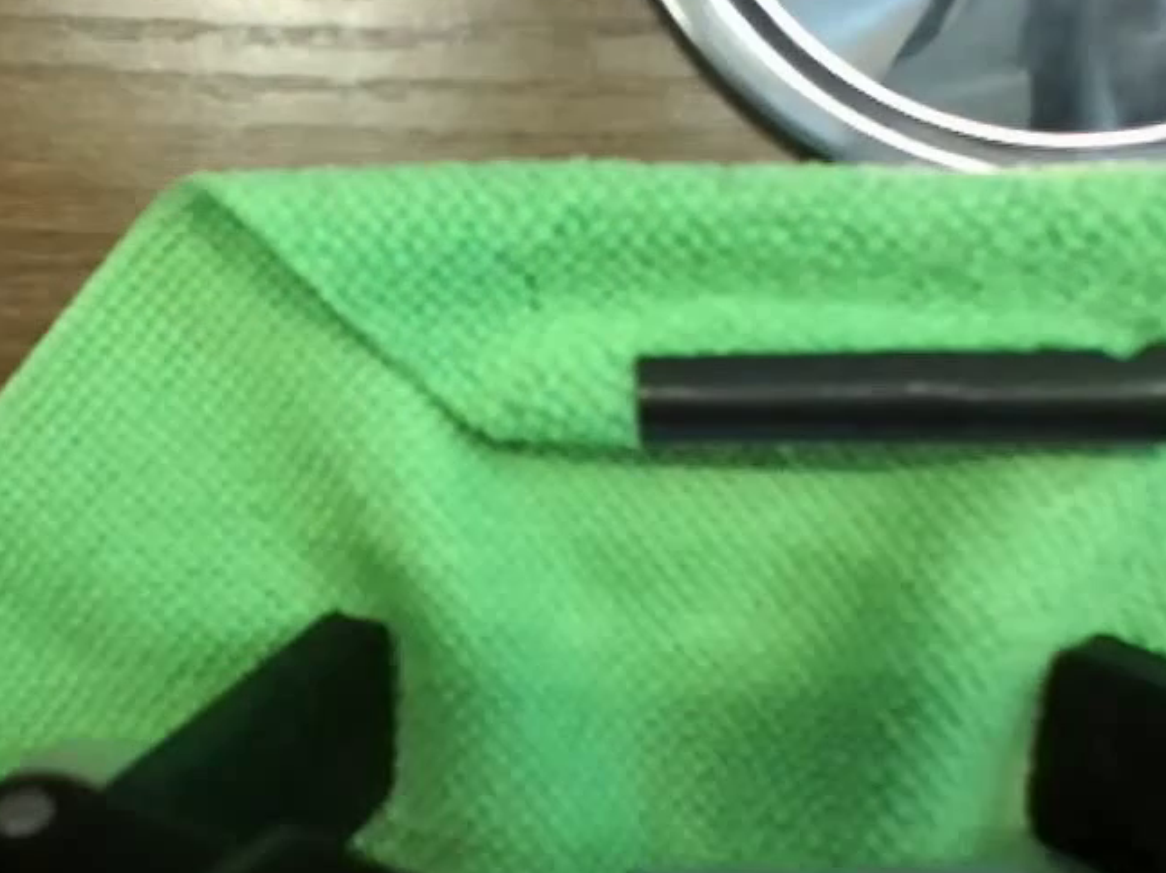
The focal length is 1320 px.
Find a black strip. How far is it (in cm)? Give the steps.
Position in the image: (914, 399)
Edge pixels: (913, 351), (916, 444)
Size in pixels = √((916 − 913)² + (444 − 351)²) = 93 px
Actual size ≈ 1.0 cm
Distance = focal length × actual size / size in pixels = 1320 × 1.0 / 93 = 14.2 cm
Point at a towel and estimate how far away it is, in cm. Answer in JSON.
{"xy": [526, 579], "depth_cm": 15.4}
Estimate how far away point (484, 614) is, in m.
0.15
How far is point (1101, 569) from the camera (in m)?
0.15
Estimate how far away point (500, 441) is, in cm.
15.3
